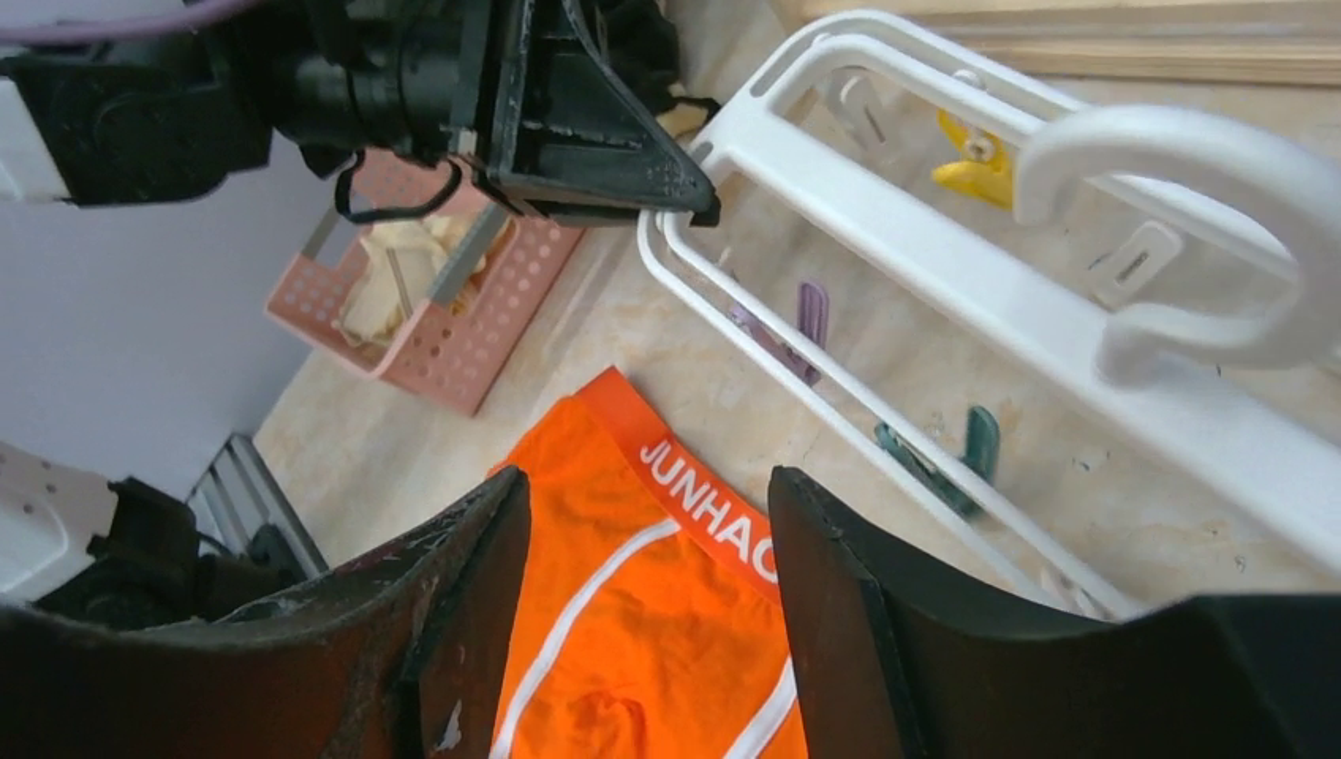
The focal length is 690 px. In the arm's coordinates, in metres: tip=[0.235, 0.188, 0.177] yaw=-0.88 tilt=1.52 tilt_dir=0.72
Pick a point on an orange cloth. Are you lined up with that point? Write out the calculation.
Orange cloth: at (649, 663)
Going straight down, the gripper lands at: (902, 654)
Offset right in the picture: about -0.105 m
Offset up in the picture: about 0.009 m
Picture right, in the arm's axes = (cos(yaw), sin(yaw)) = (cos(-0.88), sin(-0.88)) = (0.637, -0.771)
Picture up, in the arm's axes = (-sin(yaw), cos(yaw)) = (0.771, 0.637)
Move = offset right * picture right + offset up * picture up = -0.105 * (0.637, -0.771) + 0.009 * (0.771, 0.637) = (-0.060, 0.087) m
Target = tip + move = (0.235, 0.188) + (-0.060, 0.087) = (0.175, 0.275) m
Distance to move = sqrt((-0.060)^2 + 0.087^2) = 0.106 m
Lined up (within 0.02 m)? 0.106 >= 0.02, so no
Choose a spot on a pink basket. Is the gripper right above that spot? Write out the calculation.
Pink basket: at (445, 359)
Going straight down, the gripper lands at: (902, 654)
Offset right in the picture: about -0.252 m
Offset up in the picture: about 0.220 m
Picture right, in the arm's axes = (cos(yaw), sin(yaw)) = (cos(-0.88), sin(-0.88)) = (0.637, -0.771)
Picture up, in the arm's axes = (-sin(yaw), cos(yaw)) = (0.771, 0.637)
Move = offset right * picture right + offset up * picture up = -0.252 * (0.637, -0.771) + 0.220 * (0.771, 0.637) = (0.009, 0.334) m
Target = tip + move = (0.235, 0.188) + (0.009, 0.334) = (0.244, 0.522) m
Distance to move = sqrt(0.009^2 + 0.334^2) = 0.334 m
Lined up (within 0.02 m)? 0.334 >= 0.02, so no
